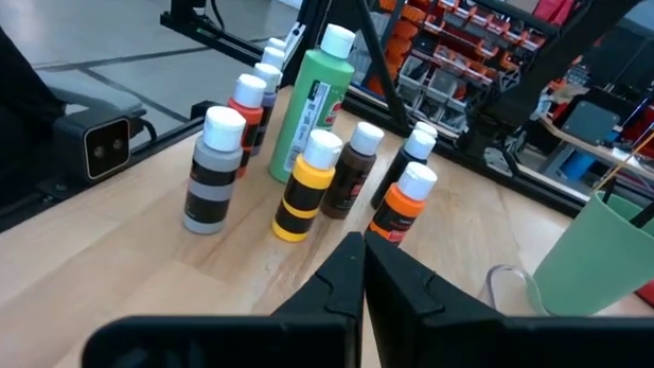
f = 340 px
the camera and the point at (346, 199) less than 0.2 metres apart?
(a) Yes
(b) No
b

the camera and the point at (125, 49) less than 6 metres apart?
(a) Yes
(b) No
a

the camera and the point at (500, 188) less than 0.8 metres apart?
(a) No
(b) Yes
b

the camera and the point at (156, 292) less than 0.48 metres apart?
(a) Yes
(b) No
a

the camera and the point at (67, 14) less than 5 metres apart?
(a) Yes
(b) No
a

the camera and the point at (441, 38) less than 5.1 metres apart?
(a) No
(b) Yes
b

